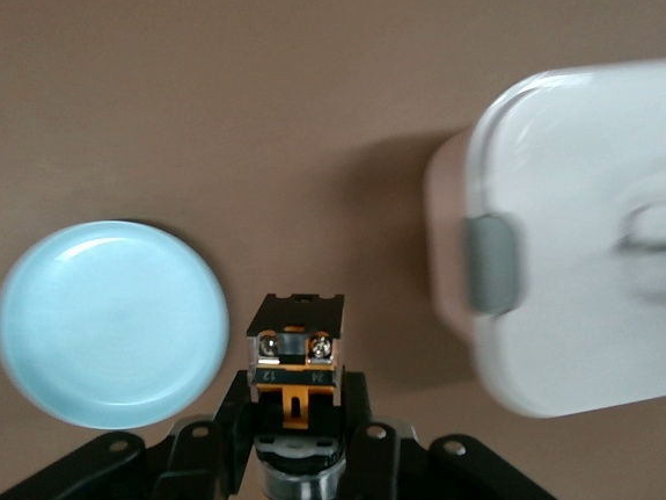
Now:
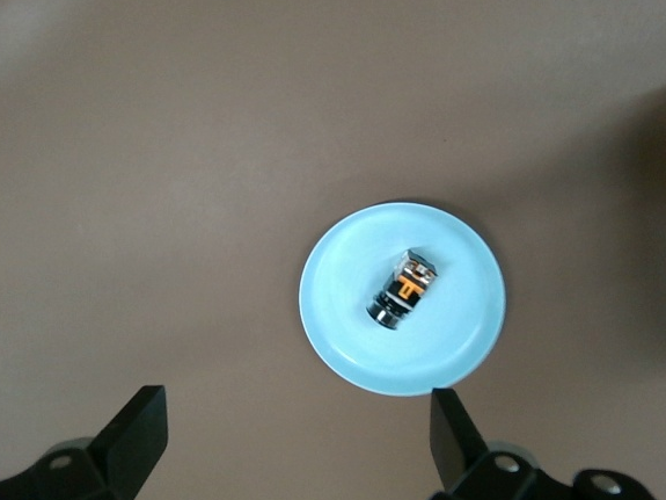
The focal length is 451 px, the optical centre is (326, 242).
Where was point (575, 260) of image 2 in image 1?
[295, 295]
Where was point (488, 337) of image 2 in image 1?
[208, 369]
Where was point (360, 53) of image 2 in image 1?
[91, 70]
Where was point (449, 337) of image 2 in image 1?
[170, 369]
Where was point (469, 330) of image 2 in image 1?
[190, 361]
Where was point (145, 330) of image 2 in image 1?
out of view
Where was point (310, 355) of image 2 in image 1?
[12, 390]
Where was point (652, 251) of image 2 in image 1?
[361, 290]
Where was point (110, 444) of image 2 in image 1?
on the gripper
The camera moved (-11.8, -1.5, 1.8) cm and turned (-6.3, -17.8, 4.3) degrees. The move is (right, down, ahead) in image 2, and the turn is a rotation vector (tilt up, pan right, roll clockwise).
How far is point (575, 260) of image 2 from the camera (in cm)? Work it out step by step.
In image 1: (295, 295)
Lens distortion: small
Corrected for the turn = (295, 295) rotated by (6.3, 17.8, -4.3) degrees = (439, 242)
Parallax in x = 439 − 575 = -136 px
Pixels from centre = 439 − 326 = 113 px
Depth = (focal length × move right − pixels from centre × move ahead) / parallax = (451 × (-11.8) − 113 × 1.8) / (-136) = (-5321.8 − 203.4) / (-136) = -5525.2 / (-136) = 40.6 cm
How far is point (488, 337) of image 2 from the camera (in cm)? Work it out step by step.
In image 1: (208, 369)
Lens distortion: small
Corrected for the turn = (208, 369) rotated by (6.3, 17.8, -4.3) degrees = (359, 317)
Parallax in x = 359 − 488 = -129 px
Pixels from centre = 359 − 326 = 33 px
Depth = (focal length × move right − pixels from centre × move ahead) / parallax = (451 × (-11.8) − 33 × 1.8) / (-129) = (-5321.8 − 59.4) / (-129) = -5381.2 / (-129) = 41.7 cm
